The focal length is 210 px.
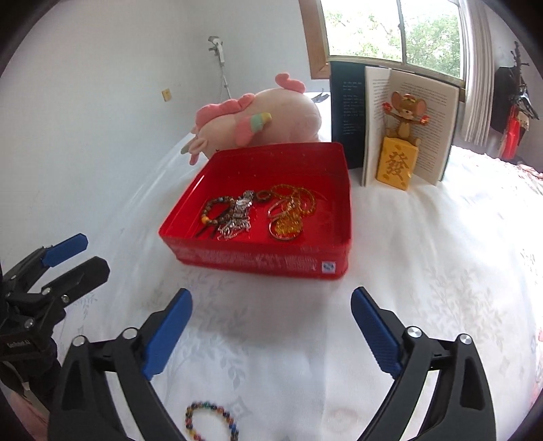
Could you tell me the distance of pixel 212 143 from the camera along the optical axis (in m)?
0.39

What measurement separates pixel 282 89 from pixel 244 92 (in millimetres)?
1471

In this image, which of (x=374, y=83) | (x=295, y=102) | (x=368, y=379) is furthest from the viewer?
(x=295, y=102)

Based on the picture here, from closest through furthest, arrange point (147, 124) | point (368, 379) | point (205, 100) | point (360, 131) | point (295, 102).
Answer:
point (368, 379) < point (360, 131) < point (295, 102) < point (147, 124) < point (205, 100)

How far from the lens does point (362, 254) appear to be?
0.26 m

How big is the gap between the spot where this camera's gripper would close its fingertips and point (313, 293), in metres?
0.12

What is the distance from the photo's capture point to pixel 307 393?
15.9cm

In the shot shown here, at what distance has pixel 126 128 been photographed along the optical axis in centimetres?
93.5

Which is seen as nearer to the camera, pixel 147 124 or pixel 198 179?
pixel 198 179

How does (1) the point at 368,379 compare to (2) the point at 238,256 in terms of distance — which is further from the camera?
(2) the point at 238,256

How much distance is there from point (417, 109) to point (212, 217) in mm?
408

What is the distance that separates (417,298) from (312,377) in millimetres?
153

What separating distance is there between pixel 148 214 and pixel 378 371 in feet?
1.68

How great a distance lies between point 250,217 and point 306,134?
0.22 m

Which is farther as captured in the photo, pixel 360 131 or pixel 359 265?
pixel 360 131

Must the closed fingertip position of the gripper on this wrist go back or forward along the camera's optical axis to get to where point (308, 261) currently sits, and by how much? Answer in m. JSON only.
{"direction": "forward", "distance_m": 0.092}

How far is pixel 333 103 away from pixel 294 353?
36.1 centimetres

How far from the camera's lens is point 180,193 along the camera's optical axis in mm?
446

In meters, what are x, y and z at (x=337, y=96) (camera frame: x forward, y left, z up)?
(0.277, -0.109, 0.220)

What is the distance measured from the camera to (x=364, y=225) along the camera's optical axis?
0.943ft

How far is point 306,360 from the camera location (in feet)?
0.61

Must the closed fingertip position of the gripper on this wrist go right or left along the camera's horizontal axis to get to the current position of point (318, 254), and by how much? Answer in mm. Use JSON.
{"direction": "right", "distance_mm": 47}

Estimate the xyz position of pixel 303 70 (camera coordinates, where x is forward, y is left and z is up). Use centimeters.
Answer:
(132.1, -26.7, 132.3)

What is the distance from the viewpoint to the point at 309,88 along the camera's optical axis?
143.5 centimetres

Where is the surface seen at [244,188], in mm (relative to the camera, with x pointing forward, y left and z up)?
(404, 52, 85)

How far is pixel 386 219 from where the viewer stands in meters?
0.29

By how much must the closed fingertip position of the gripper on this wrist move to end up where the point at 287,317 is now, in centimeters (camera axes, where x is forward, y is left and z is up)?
(9.3, -1.8, -6.1)
